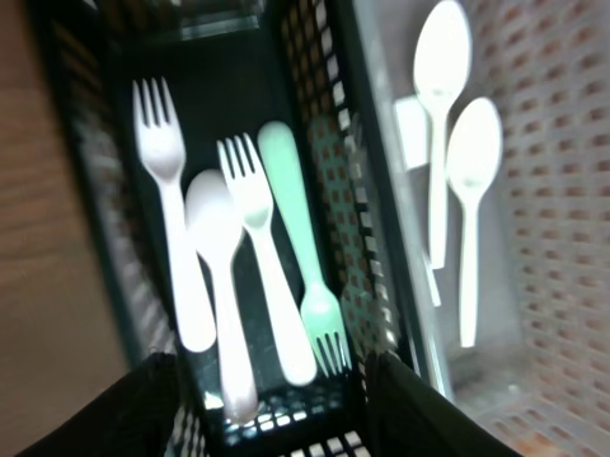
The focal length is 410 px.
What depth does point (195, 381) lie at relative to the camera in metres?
0.248

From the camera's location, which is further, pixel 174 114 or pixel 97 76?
pixel 174 114

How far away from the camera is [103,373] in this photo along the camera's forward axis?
240mm

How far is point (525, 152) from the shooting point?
0.277m

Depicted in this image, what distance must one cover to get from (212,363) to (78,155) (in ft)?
0.487

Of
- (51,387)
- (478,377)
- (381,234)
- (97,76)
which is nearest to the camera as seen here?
(381,234)

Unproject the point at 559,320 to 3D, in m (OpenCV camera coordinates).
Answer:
(0.164, 0.060, 0.281)

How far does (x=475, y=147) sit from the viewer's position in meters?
0.286

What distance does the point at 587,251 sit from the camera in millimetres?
253

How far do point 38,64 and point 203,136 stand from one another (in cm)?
10.0

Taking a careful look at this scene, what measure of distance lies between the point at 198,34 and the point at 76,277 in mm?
160

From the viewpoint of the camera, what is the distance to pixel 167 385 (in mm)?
87

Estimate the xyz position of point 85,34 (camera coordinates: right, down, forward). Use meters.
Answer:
(-0.109, -0.097, 0.195)

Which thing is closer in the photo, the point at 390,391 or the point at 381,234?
the point at 390,391

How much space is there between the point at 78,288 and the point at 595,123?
30.3cm

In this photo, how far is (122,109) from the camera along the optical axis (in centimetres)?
22.6

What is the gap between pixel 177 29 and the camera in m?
0.230

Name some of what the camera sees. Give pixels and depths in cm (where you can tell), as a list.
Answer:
- teal fork [301,241]: 25.5 cm
- black basket [104,253]
- white basket [569,254]: 26.3 cm
- spoons [474,149]: 28.6 cm
- white spoon [217,279]: 24.6 cm
